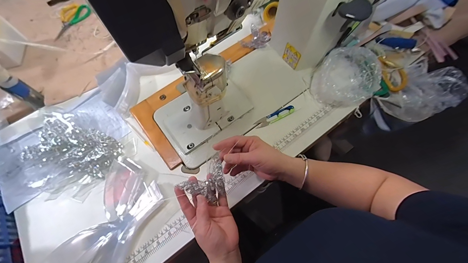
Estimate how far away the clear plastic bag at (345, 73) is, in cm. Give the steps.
Edge pixels: (312, 76), (381, 76)
Real span ≈ 16.5 cm
Span in pixels = 381 - 312 = 69 px
Focal length ≈ 210 px
Depth = focal length * real span / span in pixels = 210 * 16.5 / 69 = 50.2 cm
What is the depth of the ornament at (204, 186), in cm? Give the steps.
Edge pixels: (176, 186), (217, 154)
Real span ≈ 9.3 cm
Span in pixels = sqrt((217 - 176)^2 + (186 - 154)^2) = 52 px
Depth = focal length * real span / span in pixels = 210 * 9.3 / 52 = 37.6 cm
